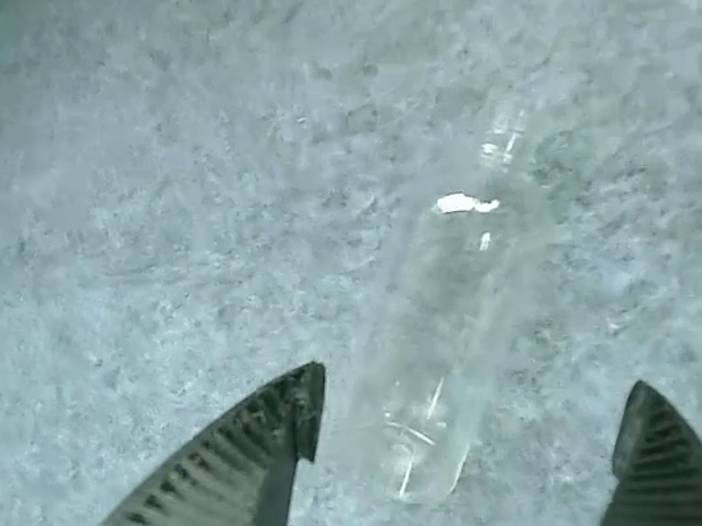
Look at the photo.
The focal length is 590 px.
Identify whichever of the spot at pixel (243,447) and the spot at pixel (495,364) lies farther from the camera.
the spot at pixel (495,364)
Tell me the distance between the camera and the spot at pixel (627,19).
16.6 cm
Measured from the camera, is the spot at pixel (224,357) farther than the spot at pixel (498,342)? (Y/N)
Y
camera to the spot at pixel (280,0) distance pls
23.2 cm
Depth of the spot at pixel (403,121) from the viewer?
20.7 cm
